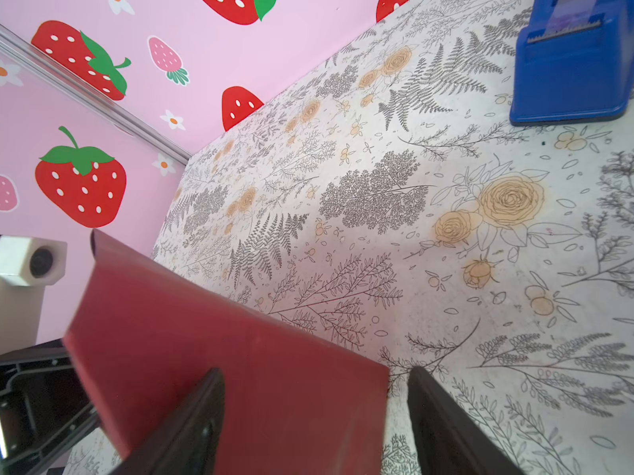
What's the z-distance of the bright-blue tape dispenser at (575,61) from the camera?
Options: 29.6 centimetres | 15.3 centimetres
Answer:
15.3 centimetres
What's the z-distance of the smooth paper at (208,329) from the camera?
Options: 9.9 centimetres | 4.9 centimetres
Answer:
9.9 centimetres
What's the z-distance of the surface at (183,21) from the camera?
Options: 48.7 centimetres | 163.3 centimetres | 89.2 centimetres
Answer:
48.7 centimetres
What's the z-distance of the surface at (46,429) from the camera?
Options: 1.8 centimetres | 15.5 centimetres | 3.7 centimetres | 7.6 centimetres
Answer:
15.5 centimetres
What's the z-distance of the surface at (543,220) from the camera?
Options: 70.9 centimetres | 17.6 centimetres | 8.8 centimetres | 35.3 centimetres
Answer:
17.6 centimetres
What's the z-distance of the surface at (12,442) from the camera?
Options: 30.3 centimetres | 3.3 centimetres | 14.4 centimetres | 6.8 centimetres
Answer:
14.4 centimetres
